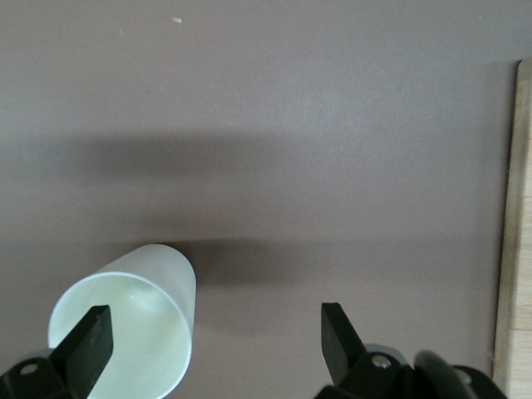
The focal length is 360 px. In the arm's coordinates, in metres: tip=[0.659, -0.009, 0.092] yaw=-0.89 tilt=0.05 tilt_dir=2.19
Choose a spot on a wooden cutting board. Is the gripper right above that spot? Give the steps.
Wooden cutting board: pixel (512, 369)
Spot straight below the gripper: (230, 247)
Gap right in the image ≈ 0.197 m
Gap up in the image ≈ -0.085 m
Image right, in the arm's axes = (cos(yaw), sin(yaw)) = (cos(-0.89), sin(-0.89)) = (0.629, -0.777)
Image up, in the arm's axes = (-sin(yaw), cos(yaw)) = (0.777, 0.629)
Move = gap right · image right + gap up · image up = 0.197 · (0.629, -0.777) + (-0.085) · (0.777, 0.629) = (0.058, -0.207) m
Target = tip + move = (0.659, -0.009) + (0.058, -0.207) = (0.717, -0.216) m
Length of the move = √(0.058² + (-0.207)²) = 0.215 m
Lined up (within 0.02 m)? 0.215 ≥ 0.02, so no
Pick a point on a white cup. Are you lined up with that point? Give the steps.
White cup: pixel (150, 325)
Spot straight below the gripper: (230, 247)
Gap right in the image ≈ -0.055 m
Gap up in the image ≈ -0.051 m
Image right, in the arm's axes = (cos(yaw), sin(yaw)) = (cos(-0.89), sin(-0.89)) = (0.629, -0.777)
Image up, in the arm's axes = (-sin(yaw), cos(yaw)) = (0.777, 0.629)
Move = gap right · image right + gap up · image up = -0.055 · (0.629, -0.777) + (-0.051) · (0.777, 0.629) = (-0.074, 0.011) m
Target = tip + move = (0.659, -0.009) + (-0.074, 0.011) = (0.585, 0.002) m
Length of the move = √((-0.074)² + 0.011²) = 0.075 m
Lined up (within 0.02 m)? 0.075 ≥ 0.02, so no
